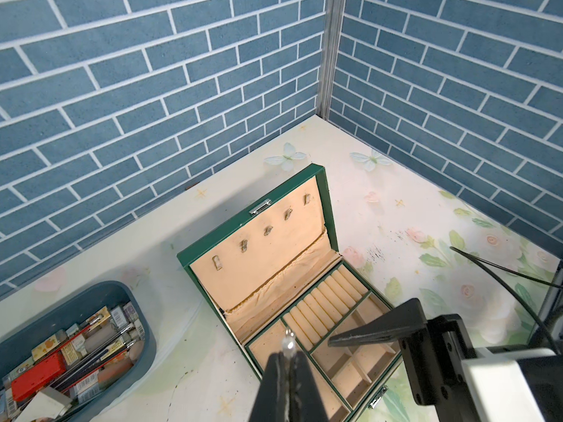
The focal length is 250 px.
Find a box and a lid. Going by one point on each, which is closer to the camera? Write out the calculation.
Box: at (271, 274), depth ~ 40.3 cm
Lid: at (241, 254), depth ~ 34.9 cm
Compare the depths: 34.9 < 40.3
Answer: lid
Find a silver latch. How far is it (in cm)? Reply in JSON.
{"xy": [384, 388], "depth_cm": 37.5}
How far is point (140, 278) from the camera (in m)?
0.50
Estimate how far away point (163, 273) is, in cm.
50.7
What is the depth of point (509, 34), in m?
0.45
